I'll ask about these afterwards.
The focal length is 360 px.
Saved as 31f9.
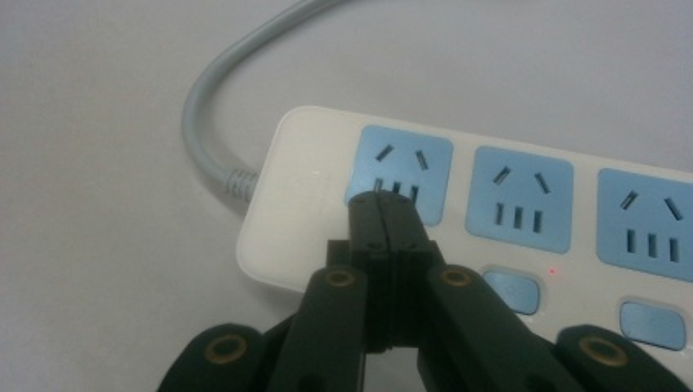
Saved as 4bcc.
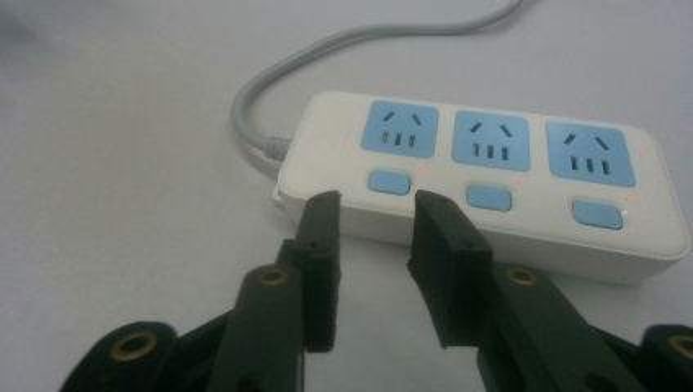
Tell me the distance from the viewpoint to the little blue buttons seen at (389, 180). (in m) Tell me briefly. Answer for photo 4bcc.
Its depth is about 0.154 meters.
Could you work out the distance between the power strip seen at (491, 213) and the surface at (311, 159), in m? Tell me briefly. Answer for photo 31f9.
Straight line: 0.066 meters.
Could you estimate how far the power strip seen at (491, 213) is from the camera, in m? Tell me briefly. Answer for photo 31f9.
The camera is 0.120 meters from the power strip seen at (491, 213).
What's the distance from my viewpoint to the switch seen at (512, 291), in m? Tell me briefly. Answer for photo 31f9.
Roughly 0.112 meters from the viewpoint.
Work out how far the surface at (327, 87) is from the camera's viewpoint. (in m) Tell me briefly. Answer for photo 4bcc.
I'd estimate 0.236 meters.
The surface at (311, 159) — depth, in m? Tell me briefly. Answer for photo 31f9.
Close to 0.132 meters.
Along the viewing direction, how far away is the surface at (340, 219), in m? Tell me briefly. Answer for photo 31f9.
The camera is 0.123 meters from the surface at (340, 219).
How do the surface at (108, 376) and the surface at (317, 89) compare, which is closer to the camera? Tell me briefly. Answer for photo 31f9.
The surface at (108, 376), it seems.
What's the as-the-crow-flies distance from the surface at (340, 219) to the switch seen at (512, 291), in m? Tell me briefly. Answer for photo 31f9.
~0.060 meters
